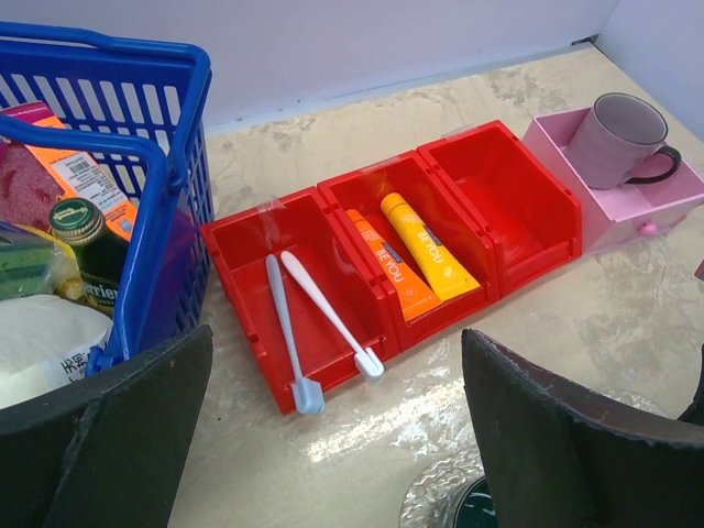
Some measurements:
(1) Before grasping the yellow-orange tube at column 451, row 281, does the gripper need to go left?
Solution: No
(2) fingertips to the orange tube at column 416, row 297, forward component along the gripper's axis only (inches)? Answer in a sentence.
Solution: In the pointing direction, the distance still to close between the jaws and the orange tube at column 416, row 297 is 6.7 in.
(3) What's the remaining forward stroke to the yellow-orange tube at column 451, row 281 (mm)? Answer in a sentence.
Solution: Projected onto the approach axis, the distance from the fingertips to the yellow-orange tube at column 451, row 281 comes to 191 mm.
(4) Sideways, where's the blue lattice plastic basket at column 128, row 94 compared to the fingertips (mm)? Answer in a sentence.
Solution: I need to move sideways to line up with the blue lattice plastic basket at column 128, row 94, and the move is 178 mm left.
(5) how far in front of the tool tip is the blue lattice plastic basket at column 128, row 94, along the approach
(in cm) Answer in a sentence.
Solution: Measured along the approach axis, the fingertips are short of the blue lattice plastic basket at column 128, row 94 by 25.6 cm.
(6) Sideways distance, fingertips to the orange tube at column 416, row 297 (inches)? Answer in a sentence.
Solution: Seen from the wrist camera, the orange tube at column 416, row 297 is offset from the fingertips by 2.5 in right.
